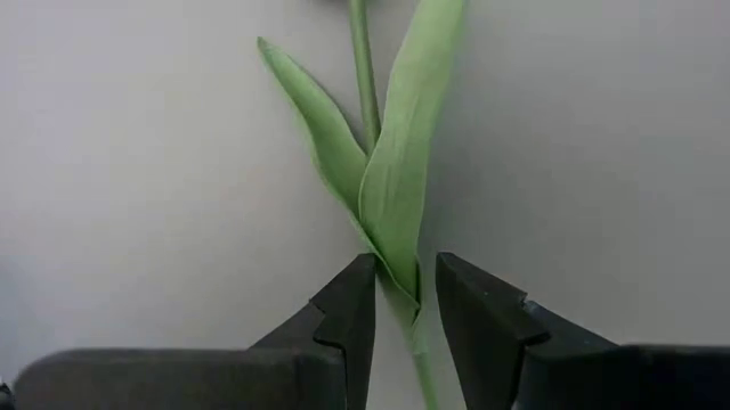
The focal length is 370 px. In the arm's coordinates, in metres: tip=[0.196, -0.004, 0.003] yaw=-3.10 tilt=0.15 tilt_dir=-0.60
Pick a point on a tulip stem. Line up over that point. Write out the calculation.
Tulip stem: pixel (402, 306)
Spot straight below the gripper: (402, 265)
Error right in the image ≈ 0.000 m
Error up in the image ≈ -0.018 m
Image right, in the arm's axes = (cos(yaw), sin(yaw)) = (cos(-3.10), sin(-3.10)) = (-0.999, -0.042)
Image up, in the arm's axes = (-sin(yaw), cos(yaw)) = (0.042, -0.999)
Move = error right × image right + error up × image up = 0.000 × (-0.999, -0.042) + (-0.018) × (0.042, -0.999) = (-0.001, 0.018) m
New position = tip + move = (0.196, -0.004) + (-0.001, 0.018) = (0.195, 0.014) m
Distance to move = √((-0.001)² + 0.018²) = 0.018 m
Already lined up (within 0.02 m)? 0.018 < 0.02, so yes
